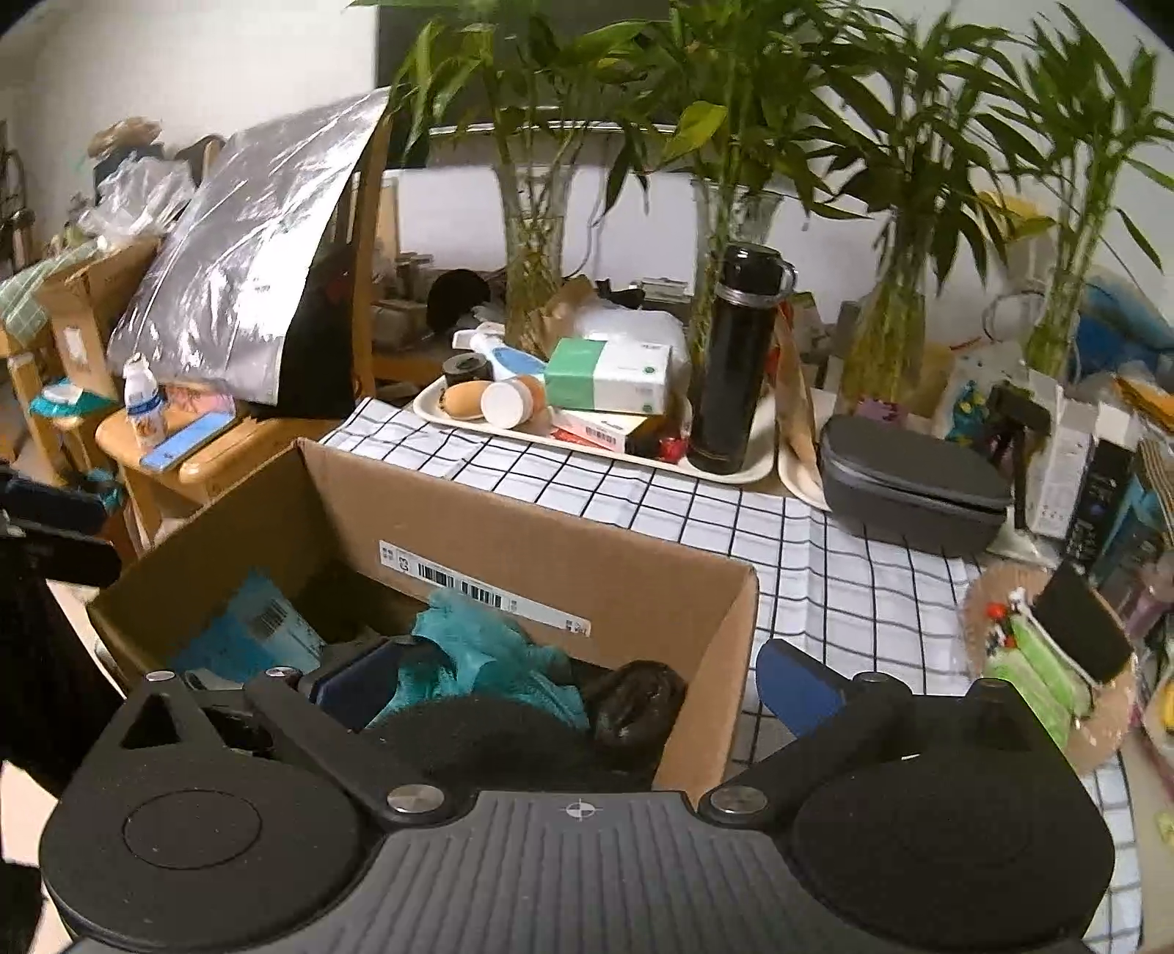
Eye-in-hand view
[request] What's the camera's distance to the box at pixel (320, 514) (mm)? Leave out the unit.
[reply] 308
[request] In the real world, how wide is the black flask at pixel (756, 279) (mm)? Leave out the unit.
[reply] 60
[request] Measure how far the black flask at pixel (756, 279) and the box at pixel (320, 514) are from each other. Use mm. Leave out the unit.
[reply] 409
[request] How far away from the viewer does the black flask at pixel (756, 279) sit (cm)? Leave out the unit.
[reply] 45.4
